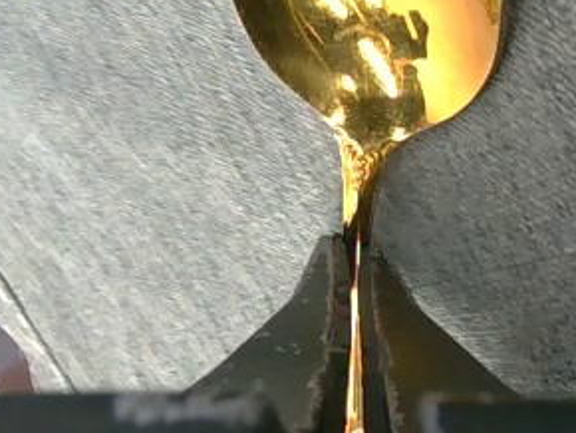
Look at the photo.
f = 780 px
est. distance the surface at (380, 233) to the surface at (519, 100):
4 centimeters
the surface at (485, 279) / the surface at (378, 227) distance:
2 centimeters
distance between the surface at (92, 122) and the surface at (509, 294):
12 centimeters
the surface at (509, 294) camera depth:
13 centimeters
